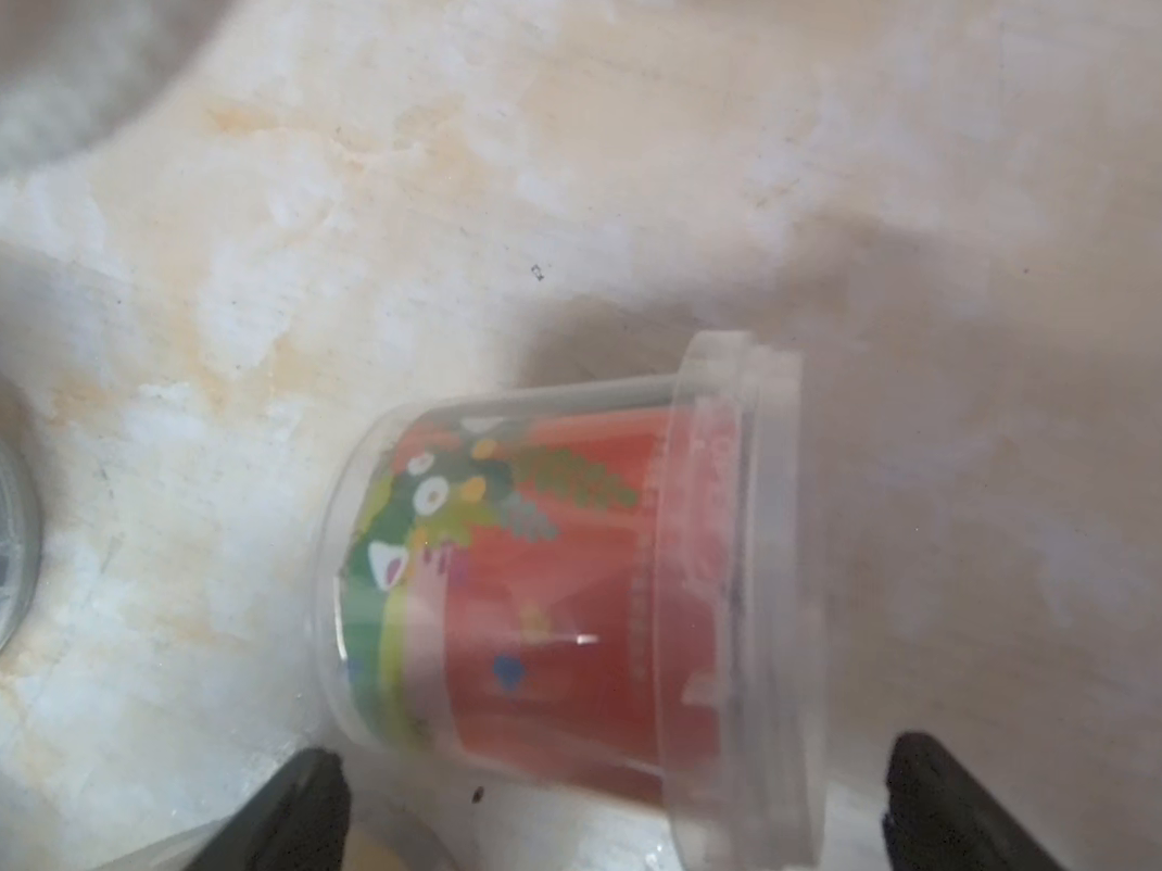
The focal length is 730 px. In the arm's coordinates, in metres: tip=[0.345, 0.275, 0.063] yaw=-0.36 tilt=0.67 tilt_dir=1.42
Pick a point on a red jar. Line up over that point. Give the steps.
Red jar: pixel (581, 614)
Where the gripper would land: (666, 707)
Gap right in the picture ≈ -0.006 m
Gap up in the picture ≈ 0.021 m
Picture right, in the arm's axes = (cos(yaw), sin(yaw)) = (cos(-0.36), sin(-0.36)) = (0.936, -0.352)
Picture up, in the arm's axes = (-sin(yaw), cos(yaw)) = (0.352, 0.936)
Move = gap right × picture right + gap up × picture up = -0.006 × (0.936, -0.352) + 0.021 × (0.352, 0.936) = (0.002, 0.022) m
Target = tip + move = (0.345, 0.275) + (0.002, 0.022) = (0.347, 0.297) m
Length of the move = √(0.002² + 0.022²) = 0.022 m
Lined up to begin with (within 0.02 m)? 0.022 ≥ 0.02, so no
